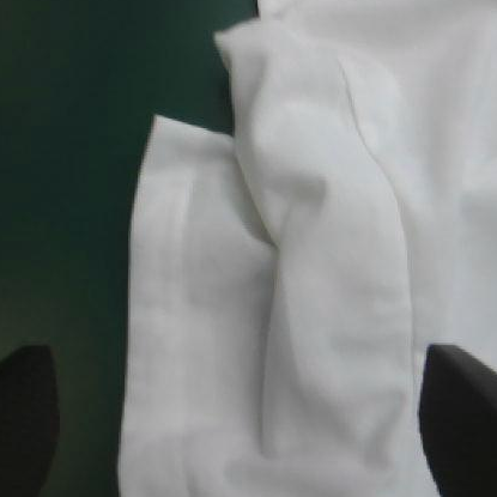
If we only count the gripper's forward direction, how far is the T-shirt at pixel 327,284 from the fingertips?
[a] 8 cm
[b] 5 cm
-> a
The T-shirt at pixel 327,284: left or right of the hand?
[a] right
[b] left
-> a
